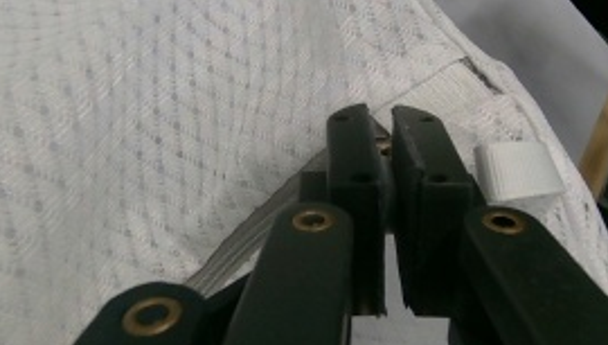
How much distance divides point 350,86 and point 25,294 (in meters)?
0.095

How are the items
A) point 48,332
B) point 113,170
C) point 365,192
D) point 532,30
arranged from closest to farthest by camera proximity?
point 365,192 → point 48,332 → point 113,170 → point 532,30

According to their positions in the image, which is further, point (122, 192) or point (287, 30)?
point (287, 30)

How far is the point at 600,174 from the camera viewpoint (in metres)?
0.270

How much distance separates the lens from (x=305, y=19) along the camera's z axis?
167mm

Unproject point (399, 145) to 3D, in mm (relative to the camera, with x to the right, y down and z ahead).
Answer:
(19, -5, 96)

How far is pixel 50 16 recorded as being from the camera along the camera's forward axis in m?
0.146

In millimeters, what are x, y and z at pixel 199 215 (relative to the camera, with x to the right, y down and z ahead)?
(-28, 12, 137)

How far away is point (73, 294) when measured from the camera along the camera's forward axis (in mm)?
110

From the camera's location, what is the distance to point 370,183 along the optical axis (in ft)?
0.270

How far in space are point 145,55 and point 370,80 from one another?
70mm

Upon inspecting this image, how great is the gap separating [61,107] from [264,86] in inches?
2.42

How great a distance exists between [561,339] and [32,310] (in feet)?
0.327

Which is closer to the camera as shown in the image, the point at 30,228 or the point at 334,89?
the point at 30,228

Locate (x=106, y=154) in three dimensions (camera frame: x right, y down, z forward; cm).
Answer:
(-5.1, -0.5, 13.3)

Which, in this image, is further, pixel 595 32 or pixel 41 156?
pixel 595 32

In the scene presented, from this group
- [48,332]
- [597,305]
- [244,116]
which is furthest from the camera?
[244,116]

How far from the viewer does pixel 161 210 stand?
129 mm

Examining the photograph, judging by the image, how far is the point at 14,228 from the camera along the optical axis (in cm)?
10.7

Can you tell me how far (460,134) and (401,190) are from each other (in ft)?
0.178

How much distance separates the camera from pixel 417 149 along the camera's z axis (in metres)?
0.088

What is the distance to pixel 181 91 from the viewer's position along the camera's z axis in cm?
15.5

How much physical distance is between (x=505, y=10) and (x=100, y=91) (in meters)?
0.220
